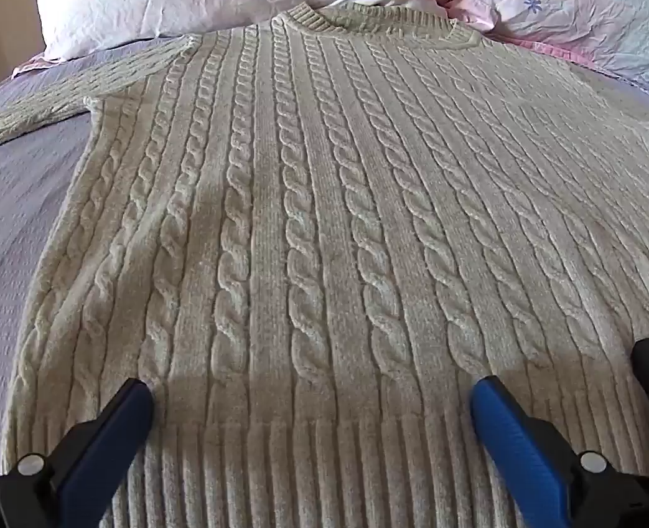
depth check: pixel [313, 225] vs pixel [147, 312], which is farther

pixel [313, 225]

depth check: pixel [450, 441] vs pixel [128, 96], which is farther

pixel [128, 96]

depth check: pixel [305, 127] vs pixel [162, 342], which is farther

pixel [305, 127]

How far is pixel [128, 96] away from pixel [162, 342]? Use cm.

20.7

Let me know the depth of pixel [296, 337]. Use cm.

11.5

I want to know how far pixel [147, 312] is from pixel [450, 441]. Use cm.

10.5

